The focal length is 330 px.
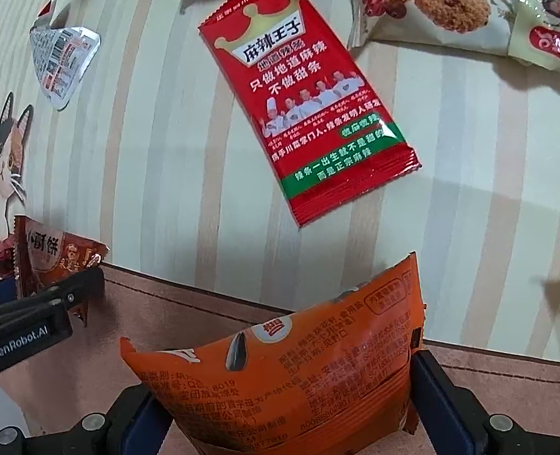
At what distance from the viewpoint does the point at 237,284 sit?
16.5 centimetres

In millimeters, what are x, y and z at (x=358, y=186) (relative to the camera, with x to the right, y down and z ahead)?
(33, -18, 137)

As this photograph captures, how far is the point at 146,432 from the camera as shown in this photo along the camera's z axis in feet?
0.241

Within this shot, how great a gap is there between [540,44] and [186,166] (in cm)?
18.1

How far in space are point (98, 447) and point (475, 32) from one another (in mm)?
194

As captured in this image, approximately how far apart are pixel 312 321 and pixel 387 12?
129 millimetres

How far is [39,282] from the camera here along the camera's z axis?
0.657ft

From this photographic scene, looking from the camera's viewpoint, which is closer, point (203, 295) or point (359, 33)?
point (359, 33)

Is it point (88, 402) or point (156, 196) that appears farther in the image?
point (88, 402)

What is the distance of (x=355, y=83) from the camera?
132mm

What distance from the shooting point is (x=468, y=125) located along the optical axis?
12.3 centimetres

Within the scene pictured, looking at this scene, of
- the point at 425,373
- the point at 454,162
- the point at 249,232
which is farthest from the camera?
the point at 249,232

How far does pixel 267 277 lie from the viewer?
159 millimetres

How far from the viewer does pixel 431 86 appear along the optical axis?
5.00 inches

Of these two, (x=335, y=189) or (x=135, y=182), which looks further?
(x=135, y=182)

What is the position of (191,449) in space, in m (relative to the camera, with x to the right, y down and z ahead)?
(-0.064, 0.151, 0.188)

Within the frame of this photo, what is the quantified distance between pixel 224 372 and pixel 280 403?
0.016 m

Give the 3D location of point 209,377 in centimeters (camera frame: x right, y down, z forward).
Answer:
(-1.7, 3.5, 7.2)

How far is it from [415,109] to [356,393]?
11.5cm

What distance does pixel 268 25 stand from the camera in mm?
142

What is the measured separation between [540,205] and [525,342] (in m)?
0.065

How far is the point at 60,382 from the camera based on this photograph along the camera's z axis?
0.236 m

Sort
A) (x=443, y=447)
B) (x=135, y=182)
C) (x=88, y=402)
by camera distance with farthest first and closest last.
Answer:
(x=88, y=402) > (x=135, y=182) > (x=443, y=447)
